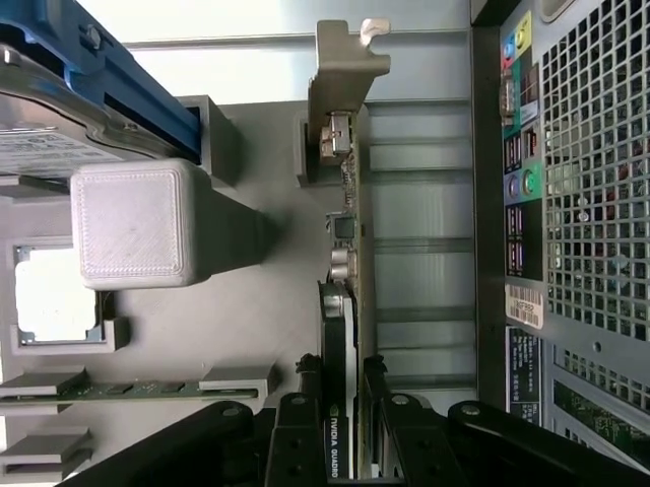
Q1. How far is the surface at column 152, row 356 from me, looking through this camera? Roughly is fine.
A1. The distance from the camera to the surface at column 152, row 356 is 0.23 m.

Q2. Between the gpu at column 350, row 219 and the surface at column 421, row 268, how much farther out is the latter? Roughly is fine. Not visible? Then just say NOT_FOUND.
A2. The distance from the camera to the surface at column 421, row 268 minus the distance to the gpu at column 350, row 219 comes out to 0.08 m.

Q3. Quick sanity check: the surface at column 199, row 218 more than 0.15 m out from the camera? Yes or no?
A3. no

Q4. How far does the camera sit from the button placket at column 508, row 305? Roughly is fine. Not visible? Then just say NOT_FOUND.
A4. NOT_FOUND

